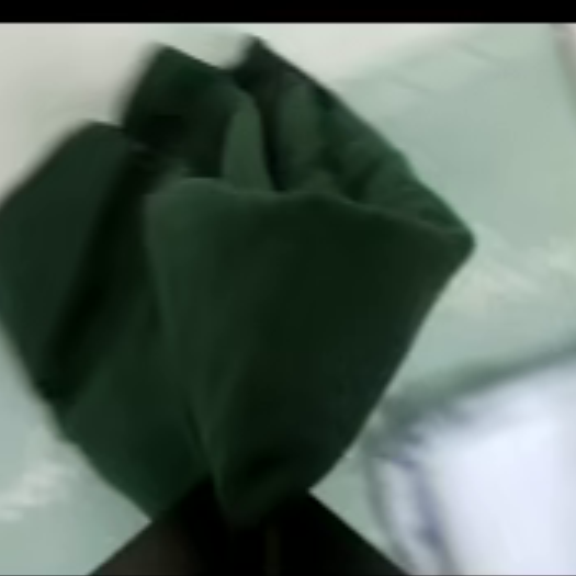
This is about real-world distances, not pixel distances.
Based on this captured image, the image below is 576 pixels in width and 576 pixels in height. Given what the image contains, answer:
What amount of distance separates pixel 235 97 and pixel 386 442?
0.195 meters

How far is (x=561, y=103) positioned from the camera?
40.4 centimetres

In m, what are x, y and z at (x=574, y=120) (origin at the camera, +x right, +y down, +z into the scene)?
(0.145, -0.085, 0.403)

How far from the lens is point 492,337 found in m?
0.398

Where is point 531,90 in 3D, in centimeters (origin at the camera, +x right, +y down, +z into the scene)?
(12.4, -10.1, 40.6)

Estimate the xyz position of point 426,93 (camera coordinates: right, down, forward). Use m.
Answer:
(0.072, -0.101, 0.408)

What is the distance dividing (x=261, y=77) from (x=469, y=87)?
10.8 cm

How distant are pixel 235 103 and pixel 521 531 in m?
0.263

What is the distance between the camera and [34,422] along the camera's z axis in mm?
413

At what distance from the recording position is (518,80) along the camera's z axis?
0.406 meters

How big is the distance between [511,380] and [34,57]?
31.8cm

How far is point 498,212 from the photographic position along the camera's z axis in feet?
1.318

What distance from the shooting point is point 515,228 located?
1.314 feet

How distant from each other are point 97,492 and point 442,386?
197 mm

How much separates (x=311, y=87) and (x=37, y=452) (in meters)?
0.249

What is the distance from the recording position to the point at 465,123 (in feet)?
1.333

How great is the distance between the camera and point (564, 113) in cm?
40.4

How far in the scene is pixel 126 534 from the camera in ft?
1.335
